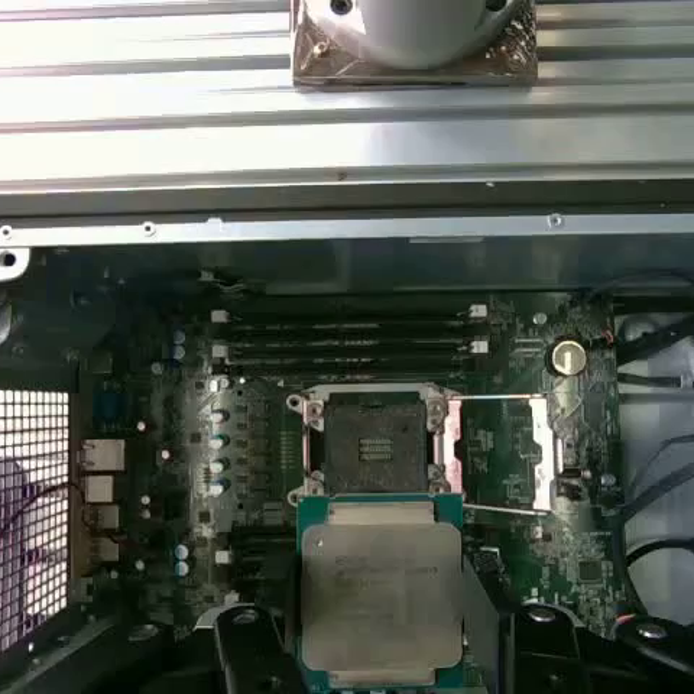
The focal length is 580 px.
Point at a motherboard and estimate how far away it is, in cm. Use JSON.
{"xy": [246, 404], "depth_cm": 33.8}
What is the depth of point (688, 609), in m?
0.338
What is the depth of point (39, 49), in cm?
38.2
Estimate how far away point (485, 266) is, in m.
0.284
